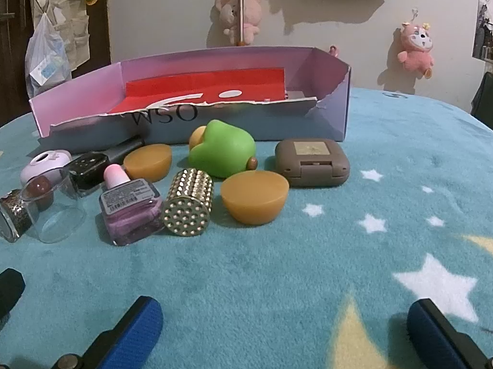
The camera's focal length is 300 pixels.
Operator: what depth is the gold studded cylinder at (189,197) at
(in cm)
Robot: It's about 14.0 centimeters away.
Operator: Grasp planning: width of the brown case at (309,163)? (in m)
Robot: Looks like 0.047 meters.
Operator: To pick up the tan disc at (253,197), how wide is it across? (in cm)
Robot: Just about 3.4 centimeters.
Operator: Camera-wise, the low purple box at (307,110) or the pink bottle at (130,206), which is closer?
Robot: It looks like the pink bottle is nearer.
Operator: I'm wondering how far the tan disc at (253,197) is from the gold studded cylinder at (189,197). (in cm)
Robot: approx 3.3 centimeters
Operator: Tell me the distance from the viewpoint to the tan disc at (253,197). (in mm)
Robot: I'd estimate 150 millimeters.
